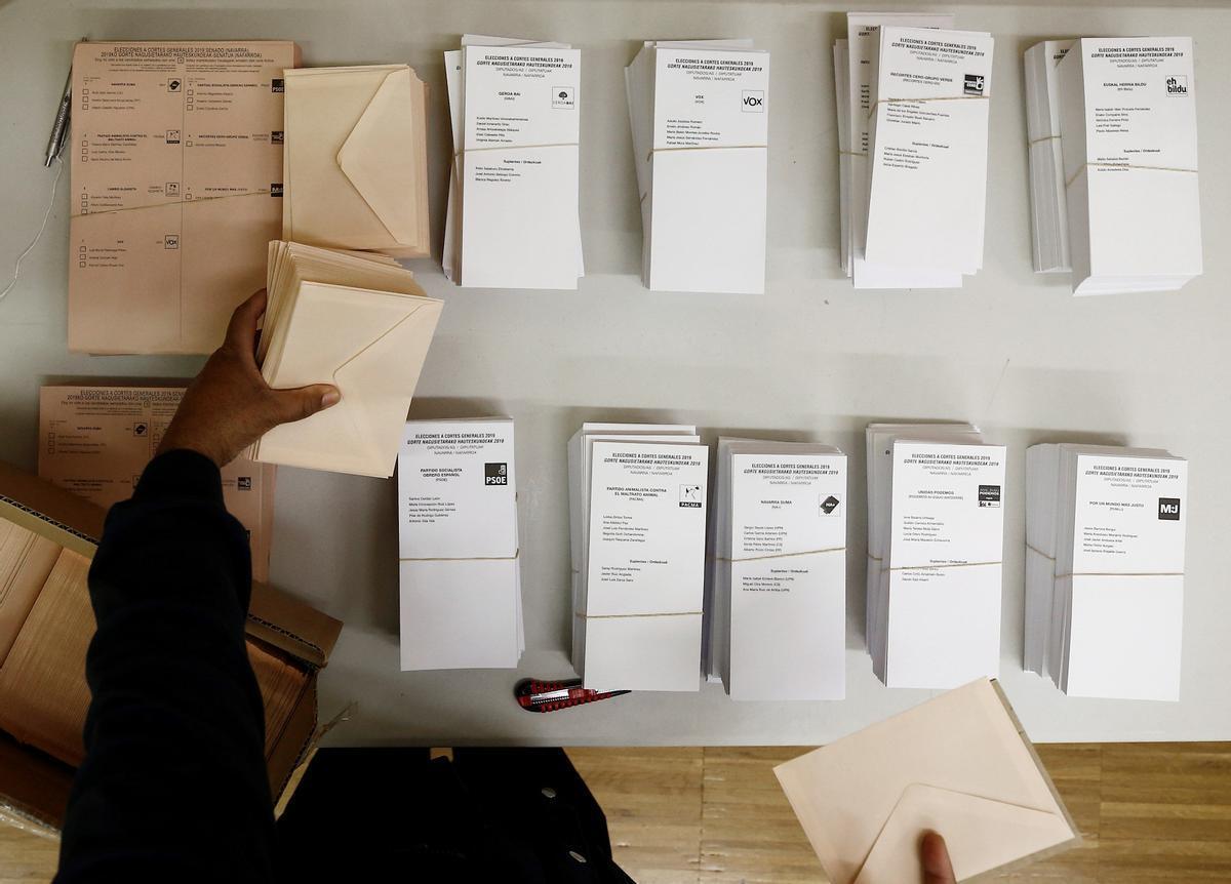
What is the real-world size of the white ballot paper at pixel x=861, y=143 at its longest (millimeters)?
254 mm.

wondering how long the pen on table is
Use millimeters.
120 mm.

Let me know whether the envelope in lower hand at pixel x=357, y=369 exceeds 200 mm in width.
No.

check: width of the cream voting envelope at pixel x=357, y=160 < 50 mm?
No.

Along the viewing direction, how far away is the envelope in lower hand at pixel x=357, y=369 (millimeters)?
737 mm.

